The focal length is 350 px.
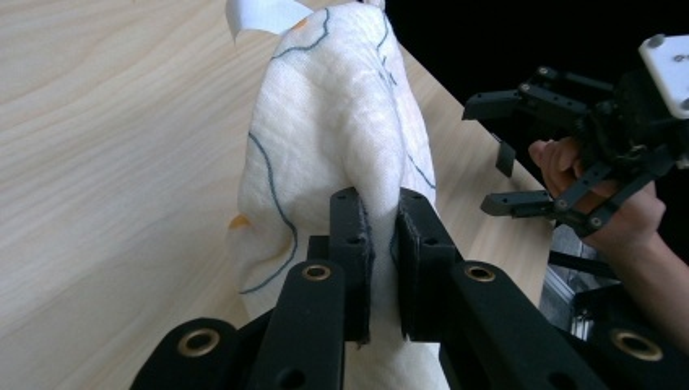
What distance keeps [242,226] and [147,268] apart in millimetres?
64

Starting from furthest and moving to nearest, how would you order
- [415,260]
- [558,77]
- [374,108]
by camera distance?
[558,77] → [374,108] → [415,260]

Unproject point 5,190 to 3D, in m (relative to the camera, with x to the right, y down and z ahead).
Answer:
(-0.156, -0.002, 0.162)

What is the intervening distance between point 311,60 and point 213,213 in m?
0.121

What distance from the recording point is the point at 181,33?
251 millimetres

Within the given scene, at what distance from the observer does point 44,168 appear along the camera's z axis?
0.568ft

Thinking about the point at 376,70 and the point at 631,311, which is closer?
the point at 376,70

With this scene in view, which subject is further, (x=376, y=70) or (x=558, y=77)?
(x=558, y=77)

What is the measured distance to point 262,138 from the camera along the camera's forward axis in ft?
0.399

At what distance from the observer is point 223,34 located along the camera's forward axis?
269 mm

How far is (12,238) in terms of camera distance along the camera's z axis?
155 mm

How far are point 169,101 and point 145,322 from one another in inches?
5.25

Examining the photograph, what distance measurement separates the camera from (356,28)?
0.133 m

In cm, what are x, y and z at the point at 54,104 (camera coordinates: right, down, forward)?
(-15.6, -4.9, 18.8)

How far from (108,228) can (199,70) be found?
0.125 metres

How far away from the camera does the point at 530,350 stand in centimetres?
5.2

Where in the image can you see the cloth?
[325,104]

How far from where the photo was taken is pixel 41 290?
0.500 feet
